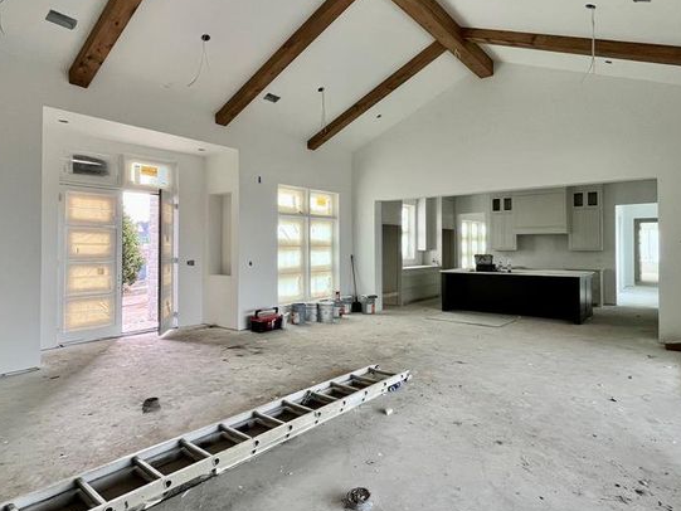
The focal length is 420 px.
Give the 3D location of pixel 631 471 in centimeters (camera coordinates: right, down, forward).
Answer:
(175, 129, 243)

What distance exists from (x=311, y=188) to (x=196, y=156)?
2121mm

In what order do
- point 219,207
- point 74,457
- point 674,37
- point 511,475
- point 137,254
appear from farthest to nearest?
point 137,254
point 219,207
point 674,37
point 74,457
point 511,475

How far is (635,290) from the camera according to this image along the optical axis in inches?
450

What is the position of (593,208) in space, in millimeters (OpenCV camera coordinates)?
(5784, -1083, 9088)

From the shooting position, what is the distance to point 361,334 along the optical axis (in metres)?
6.56

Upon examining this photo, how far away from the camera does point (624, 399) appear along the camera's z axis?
11.6 feet

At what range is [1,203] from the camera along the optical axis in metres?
4.76

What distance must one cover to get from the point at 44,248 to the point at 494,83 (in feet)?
23.8

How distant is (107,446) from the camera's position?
3058mm

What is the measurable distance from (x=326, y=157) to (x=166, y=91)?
3.38 metres

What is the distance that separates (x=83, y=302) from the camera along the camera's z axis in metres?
6.28

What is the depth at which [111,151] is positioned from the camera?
254 inches

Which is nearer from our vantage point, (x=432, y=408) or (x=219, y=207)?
(x=432, y=408)

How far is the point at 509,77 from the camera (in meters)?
6.78

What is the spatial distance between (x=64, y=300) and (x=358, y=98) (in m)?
5.48

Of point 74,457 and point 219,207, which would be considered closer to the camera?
point 74,457

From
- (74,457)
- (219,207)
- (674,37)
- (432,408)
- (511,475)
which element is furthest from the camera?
(219,207)

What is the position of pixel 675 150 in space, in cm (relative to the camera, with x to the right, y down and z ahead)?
(451, -141, 525)

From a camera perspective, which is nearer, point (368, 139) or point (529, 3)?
point (529, 3)

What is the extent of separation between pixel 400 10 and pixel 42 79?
173 inches

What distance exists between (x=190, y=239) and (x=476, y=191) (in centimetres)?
504

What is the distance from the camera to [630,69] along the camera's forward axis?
5.21 meters
